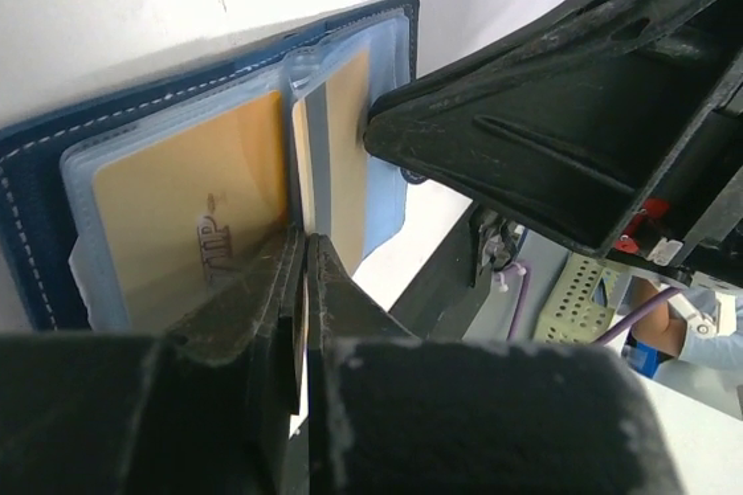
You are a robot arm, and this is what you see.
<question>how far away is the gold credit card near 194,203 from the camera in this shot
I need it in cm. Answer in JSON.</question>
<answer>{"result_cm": 12.3}</answer>
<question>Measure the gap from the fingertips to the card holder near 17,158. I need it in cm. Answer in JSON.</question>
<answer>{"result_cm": 7.9}</answer>
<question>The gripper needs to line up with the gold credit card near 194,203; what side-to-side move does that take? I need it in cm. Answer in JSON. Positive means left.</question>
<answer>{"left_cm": 2.6}</answer>
